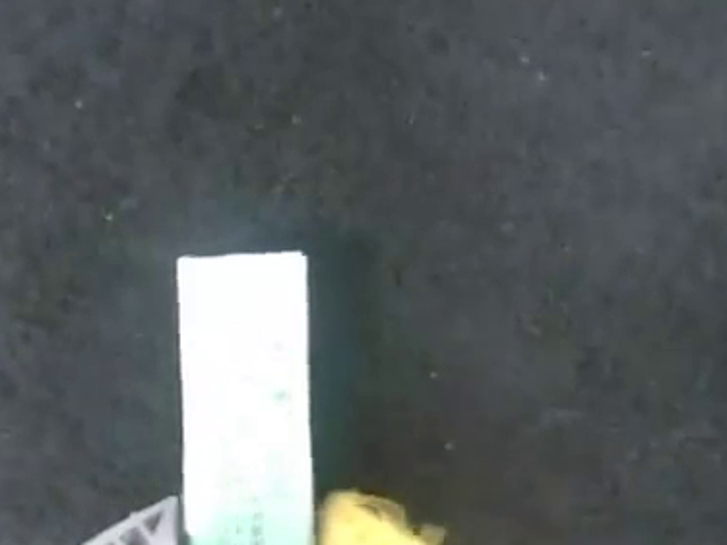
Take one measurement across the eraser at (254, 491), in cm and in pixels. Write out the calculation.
Real size ≈ 1.7 cm
Edge pixels: (183, 492), (313, 491)
Size in the image = sqrt((313 - 183)^2 + (492 - 491)^2) = 130 px
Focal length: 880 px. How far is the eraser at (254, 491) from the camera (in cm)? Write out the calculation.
Depth = focal length * real size / size in the image = 880 * 1.7 / 130 = 11.5 cm
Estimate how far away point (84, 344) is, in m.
0.129
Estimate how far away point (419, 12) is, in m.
0.125
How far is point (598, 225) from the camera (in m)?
0.126
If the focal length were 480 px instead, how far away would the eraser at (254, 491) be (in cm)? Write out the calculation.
Depth = focal length * real size / size in the image = 480 * 1.7 / 130 = 6.3 cm
